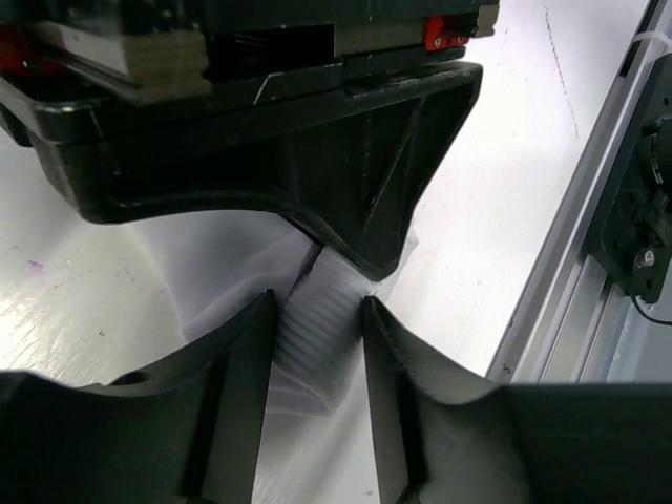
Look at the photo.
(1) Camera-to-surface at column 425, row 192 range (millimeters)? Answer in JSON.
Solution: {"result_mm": 207}
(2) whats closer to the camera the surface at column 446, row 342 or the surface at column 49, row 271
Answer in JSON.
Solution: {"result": "surface at column 49, row 271"}
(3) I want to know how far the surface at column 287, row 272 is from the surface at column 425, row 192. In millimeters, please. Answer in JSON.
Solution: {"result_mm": 91}
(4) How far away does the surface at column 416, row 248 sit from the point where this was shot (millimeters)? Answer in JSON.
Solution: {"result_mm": 199}
